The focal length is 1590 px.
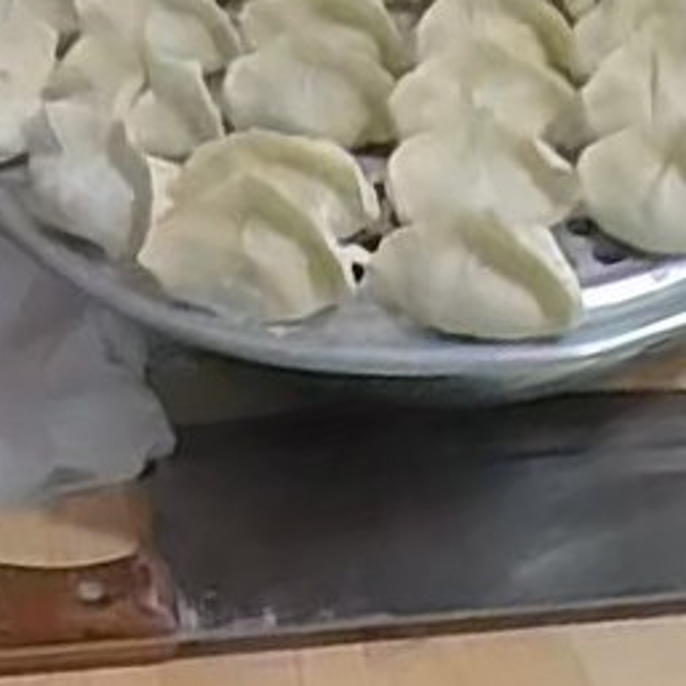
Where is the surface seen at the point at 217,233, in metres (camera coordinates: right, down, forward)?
(-0.034, -0.030, 0.436)

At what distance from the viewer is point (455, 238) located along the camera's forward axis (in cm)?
42.5

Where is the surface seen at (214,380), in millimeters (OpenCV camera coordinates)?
(-44, 13, 551)

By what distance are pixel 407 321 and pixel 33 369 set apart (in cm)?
18.4

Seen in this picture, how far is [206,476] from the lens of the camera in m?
0.53

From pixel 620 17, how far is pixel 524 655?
19.7cm

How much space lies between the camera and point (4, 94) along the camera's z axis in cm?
49.7

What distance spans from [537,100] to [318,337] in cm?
10.7

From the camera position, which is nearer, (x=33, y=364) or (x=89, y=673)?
(x=89, y=673)

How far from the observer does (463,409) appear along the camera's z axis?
1.730 ft

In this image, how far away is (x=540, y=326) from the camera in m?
0.43

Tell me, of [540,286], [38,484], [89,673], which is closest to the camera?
[540,286]

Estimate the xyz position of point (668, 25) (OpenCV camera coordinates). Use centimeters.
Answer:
(10.0, -9.8, 48.1)

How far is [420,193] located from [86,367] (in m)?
0.15

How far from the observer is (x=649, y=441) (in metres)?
0.52

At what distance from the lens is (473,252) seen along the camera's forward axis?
16.79 inches

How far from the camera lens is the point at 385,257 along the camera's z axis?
0.43 m

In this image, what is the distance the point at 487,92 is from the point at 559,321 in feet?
0.27

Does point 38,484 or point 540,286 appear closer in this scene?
point 540,286

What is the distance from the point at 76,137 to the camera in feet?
1.56

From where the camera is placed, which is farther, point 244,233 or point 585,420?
point 585,420

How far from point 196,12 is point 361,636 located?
209 millimetres

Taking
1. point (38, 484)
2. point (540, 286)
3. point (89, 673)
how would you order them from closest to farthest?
point (540, 286), point (89, 673), point (38, 484)
